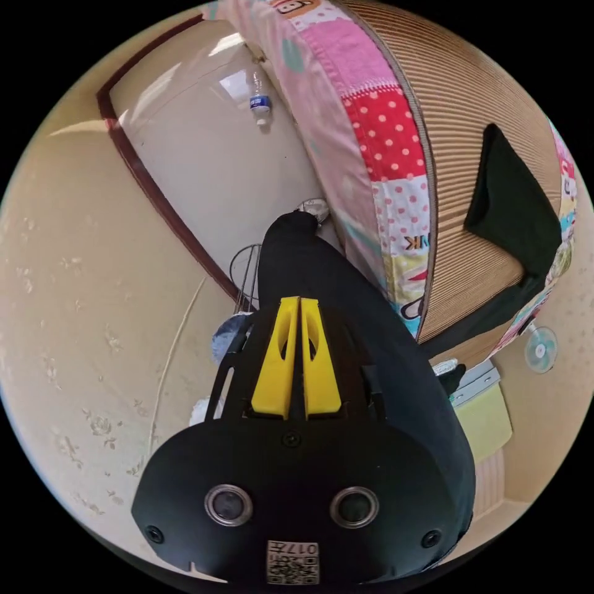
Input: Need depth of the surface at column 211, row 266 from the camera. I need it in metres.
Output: I'd say 0.957m.
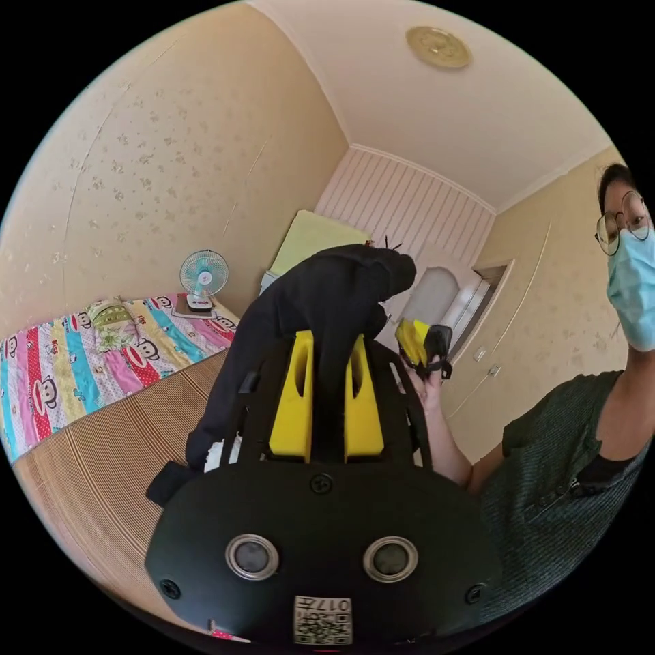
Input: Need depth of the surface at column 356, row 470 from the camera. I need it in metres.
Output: I'd say 0.049m.
